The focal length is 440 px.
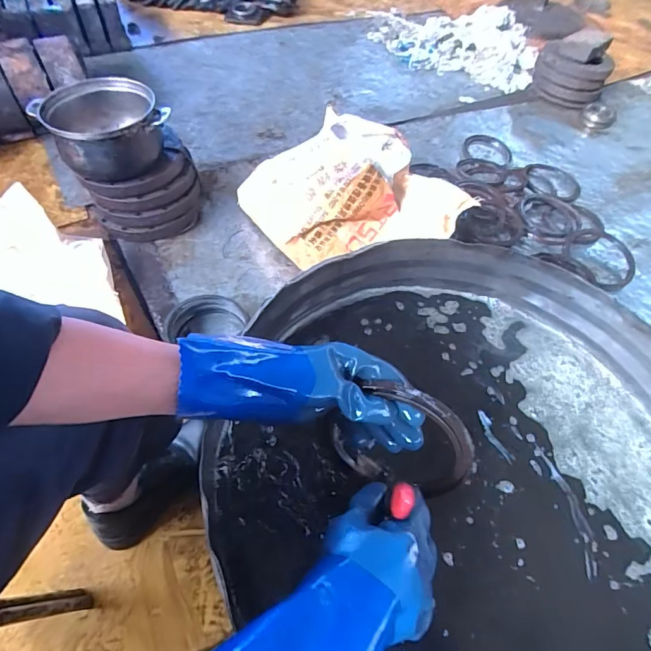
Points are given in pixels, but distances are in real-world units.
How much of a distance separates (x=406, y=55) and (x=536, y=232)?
736 mm

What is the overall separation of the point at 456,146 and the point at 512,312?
722 mm

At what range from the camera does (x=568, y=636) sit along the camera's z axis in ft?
1.364

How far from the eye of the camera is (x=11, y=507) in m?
0.383

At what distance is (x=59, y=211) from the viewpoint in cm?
100.3

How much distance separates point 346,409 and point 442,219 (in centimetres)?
61.2

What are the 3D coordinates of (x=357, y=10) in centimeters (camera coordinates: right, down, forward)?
(10.9, -107.4, 149.1)

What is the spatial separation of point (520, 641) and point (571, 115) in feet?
4.440

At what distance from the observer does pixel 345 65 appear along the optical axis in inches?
52.54

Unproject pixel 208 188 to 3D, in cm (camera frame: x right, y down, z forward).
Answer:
(-28.0, -33.0, 105.0)

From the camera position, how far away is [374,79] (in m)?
1.315

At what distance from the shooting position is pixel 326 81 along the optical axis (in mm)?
1300

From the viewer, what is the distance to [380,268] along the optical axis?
0.572 m

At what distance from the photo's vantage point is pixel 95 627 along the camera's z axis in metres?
0.619

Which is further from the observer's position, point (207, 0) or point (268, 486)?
point (207, 0)

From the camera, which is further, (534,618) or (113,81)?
(113,81)

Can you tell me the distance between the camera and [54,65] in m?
1.026

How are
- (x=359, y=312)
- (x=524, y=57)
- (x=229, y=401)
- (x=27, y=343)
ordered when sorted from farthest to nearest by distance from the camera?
(x=524, y=57) > (x=359, y=312) > (x=229, y=401) > (x=27, y=343)

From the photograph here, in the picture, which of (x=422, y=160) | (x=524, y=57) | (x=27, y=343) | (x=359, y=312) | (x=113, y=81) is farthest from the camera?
(x=524, y=57)

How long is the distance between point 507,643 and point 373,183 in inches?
26.98

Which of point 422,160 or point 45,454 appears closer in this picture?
point 45,454

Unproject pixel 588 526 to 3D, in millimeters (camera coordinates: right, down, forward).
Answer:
(283, 216, 470)

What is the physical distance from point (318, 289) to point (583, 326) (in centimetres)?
34.8
